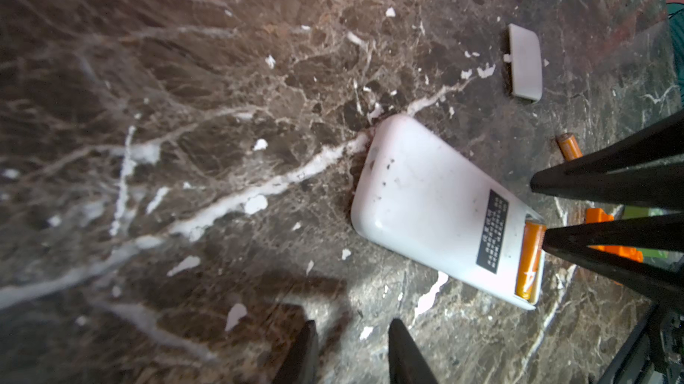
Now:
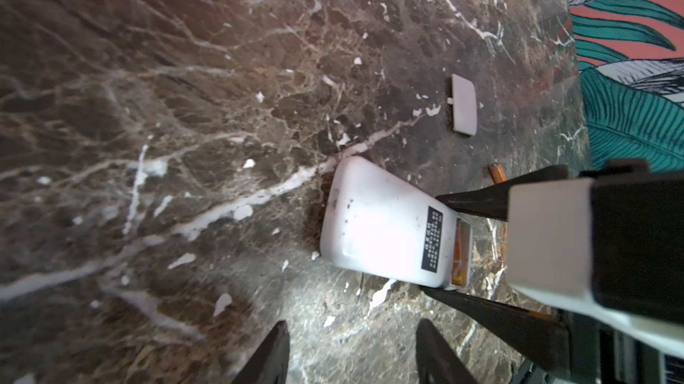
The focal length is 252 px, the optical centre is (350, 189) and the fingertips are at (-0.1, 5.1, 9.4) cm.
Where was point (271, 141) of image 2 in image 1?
[286, 116]
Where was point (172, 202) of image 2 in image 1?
[169, 194]
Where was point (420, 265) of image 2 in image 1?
[475, 259]
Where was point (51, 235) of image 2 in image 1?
[23, 239]
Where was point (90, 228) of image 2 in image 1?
[70, 230]
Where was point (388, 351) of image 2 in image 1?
[439, 366]
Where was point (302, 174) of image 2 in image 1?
[326, 155]
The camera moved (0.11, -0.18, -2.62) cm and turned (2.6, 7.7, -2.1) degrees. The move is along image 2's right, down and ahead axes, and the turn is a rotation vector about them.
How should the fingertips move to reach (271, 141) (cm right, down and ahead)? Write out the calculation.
In image 1: (286, 116)
Lens distortion: small
Without the rotation = (286, 116) rotated by (-2.6, -7.7, 2.1) degrees = (252, 122)
Shift in x = 252 - 271 = -19 px
Pixels from centre = 252 - 350 = -98 px
Depth = (focal length * move right - pixels from centre * move ahead) / shift = (252 * 0.11 - (-98) * (-2.62)) / (-19) = (27.72 - 256.76) / (-19) = -229.04 / (-19) = 12.1 cm
Right of the camera = (x - centre x) * depth / focal length = (271 - 350) * 12.1 / 252 = -3.8 cm
Down from the camera = (y - centre y) * depth / focal length = (141 - 189) * 12.1 / 252 = -2.3 cm
Offset = (right, down, depth) - fingertips = (-3.8, -2.3, 12.1) - (-0.1, 5.1, 9.4) = (-3.7, -7.4, 2.7) cm
Would closing now pinch that exact spot? no
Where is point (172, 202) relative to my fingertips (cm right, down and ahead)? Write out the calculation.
In image 1: (169, 194)
Lens distortion: small
Without the rotation = (169, 194) rotated by (-2.6, -7.7, 2.1) degrees = (111, 199)
Shift in x = 111 - 172 = -61 px
Pixels from centre = 111 - 350 = -239 px
Depth = (focal length * move right - pixels from centre * move ahead) / shift = (252 * 0.11 - (-239) * (-2.62)) / (-61) = (27.72 - 626.18) / (-61) = -598.46 / (-61) = 9.8 cm
Right of the camera = (x - centre x) * depth / focal length = (172 - 350) * 9.8 / 252 = -6.9 cm
Down from the camera = (y - centre y) * depth / focal length = (202 - 189) * 9.8 / 252 = 0.5 cm
Offset = (right, down, depth) - fingertips = (-6.9, 0.5, 9.8) - (-0.1, 5.1, 9.4) = (-6.8, -4.6, 0.4) cm
Would closing now pinch that exact spot? no
